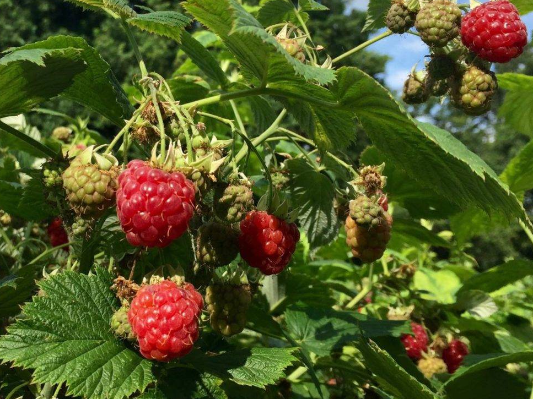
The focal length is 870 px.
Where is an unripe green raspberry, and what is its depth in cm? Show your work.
Position in the image: (90, 182)
Opposite edges: (85, 216), (93, 149)
Apparent size = √((93 - 85)² + (216 - 149)²) = 67 px
True size ≈ 1.6 cm
Depth = focal length · true size / apparent size = 870 · 1.6 / 67 = 20.8 cm
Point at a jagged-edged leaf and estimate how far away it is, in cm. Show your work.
Position in the image: (423, 148)
Opposite edges: (337, 82), (525, 219)
Apparent size = √((525 - 337)² + (219 - 82)²) = 233 px
True size ≈ 6.2 cm
Depth = focal length · true size / apparent size = 870 · 6.2 / 233 = 23.2 cm
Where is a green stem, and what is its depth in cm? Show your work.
Position in the image: (363, 45)
Opposite edges: (333, 61), (391, 31)
Apparent size = √((391 - 333)² + (61 - 31)²) = 65 px
True size ≈ 2.0 cm
Depth = focal length · true size / apparent size = 870 · 2.0 / 65 = 26.8 cm
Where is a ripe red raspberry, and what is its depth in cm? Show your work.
Position in the image: (154, 205)
Opposite edges: (141, 160), (165, 246)
Apparent size = √((165 - 141)² + (246 - 160)²) = 89 px
True size ≈ 2.0 cm
Depth = focal length · true size / apparent size = 870 · 2.0 / 89 = 19.6 cm
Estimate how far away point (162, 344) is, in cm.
19.7
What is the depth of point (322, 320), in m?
0.288
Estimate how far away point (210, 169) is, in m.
0.212
